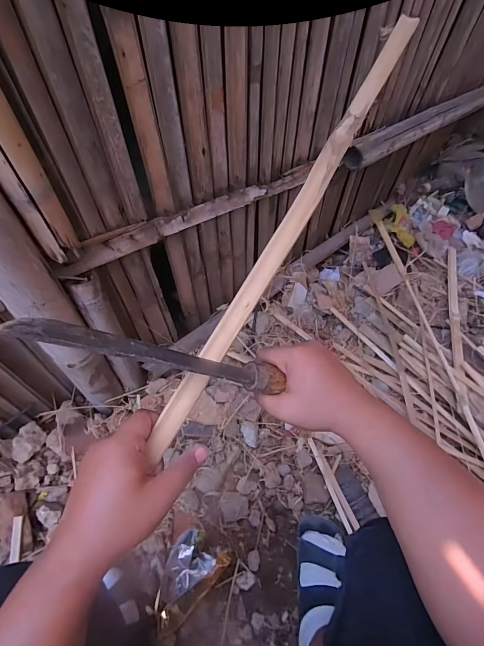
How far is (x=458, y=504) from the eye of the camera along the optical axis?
263 mm

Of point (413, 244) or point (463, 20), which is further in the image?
point (413, 244)

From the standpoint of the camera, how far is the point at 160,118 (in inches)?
18.38

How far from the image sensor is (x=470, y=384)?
75.7cm

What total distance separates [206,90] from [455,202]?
997 millimetres

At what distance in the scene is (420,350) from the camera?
0.812 metres

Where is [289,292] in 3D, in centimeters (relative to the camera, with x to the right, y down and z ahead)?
(12.2, -7.8, 88.1)

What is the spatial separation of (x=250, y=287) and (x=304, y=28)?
45.9cm

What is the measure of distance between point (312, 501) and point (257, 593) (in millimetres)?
187

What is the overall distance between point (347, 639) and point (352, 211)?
0.973 meters

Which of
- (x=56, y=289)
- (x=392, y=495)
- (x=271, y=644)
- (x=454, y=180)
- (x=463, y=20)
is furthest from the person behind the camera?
(x=454, y=180)

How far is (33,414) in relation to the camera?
679mm

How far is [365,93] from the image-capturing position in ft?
1.400

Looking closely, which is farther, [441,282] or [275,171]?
[441,282]

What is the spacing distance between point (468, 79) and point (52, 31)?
1.124m

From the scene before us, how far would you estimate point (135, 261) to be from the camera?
0.590 m

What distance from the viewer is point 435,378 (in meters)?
0.776

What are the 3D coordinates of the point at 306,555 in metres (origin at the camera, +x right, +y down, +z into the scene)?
(0.116, 0.421, 0.617)

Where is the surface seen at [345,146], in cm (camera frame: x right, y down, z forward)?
(12.3, -21.0, 40.5)

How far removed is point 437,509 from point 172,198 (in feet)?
1.738

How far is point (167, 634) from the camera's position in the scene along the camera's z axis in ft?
1.751

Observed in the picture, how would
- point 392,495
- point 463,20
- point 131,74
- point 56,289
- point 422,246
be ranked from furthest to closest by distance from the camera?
point 422,246 → point 463,20 → point 56,289 → point 131,74 → point 392,495

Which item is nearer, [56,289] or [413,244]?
[56,289]
